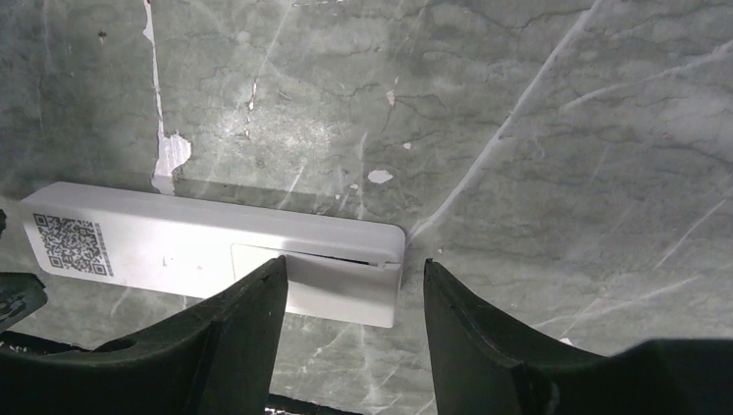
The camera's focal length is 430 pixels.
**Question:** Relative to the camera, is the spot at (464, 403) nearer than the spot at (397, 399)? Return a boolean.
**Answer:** True

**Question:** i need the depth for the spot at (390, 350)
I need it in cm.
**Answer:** About 19.4 centimeters.

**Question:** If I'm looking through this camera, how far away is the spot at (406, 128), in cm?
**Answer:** I'd say 14.5 centimeters.

